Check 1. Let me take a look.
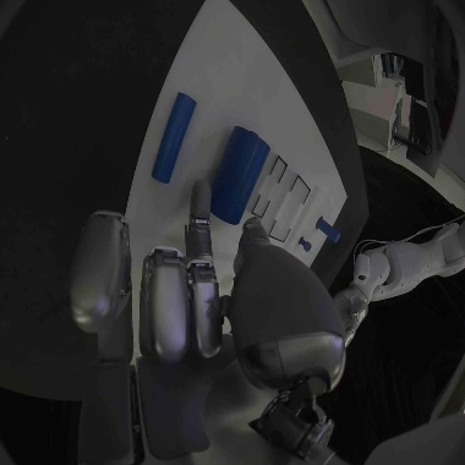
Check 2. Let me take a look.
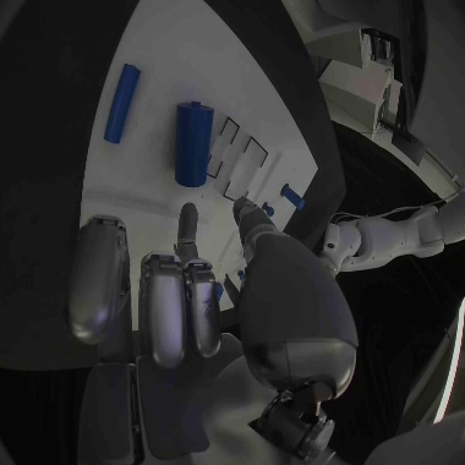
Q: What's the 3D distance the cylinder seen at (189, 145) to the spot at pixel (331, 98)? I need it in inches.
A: 64.0
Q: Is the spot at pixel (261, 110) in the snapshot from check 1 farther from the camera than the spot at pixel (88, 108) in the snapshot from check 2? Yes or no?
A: Yes
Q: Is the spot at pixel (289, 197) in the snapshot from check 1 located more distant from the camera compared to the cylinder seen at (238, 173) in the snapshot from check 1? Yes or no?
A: Yes
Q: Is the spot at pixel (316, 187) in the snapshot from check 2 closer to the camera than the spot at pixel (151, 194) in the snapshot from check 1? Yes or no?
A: No
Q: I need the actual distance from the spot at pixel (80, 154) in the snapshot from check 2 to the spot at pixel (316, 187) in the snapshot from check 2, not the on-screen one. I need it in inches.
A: 18.1
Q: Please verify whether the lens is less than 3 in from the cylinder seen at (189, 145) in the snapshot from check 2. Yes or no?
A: No
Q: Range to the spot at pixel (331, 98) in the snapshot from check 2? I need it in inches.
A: 44.8
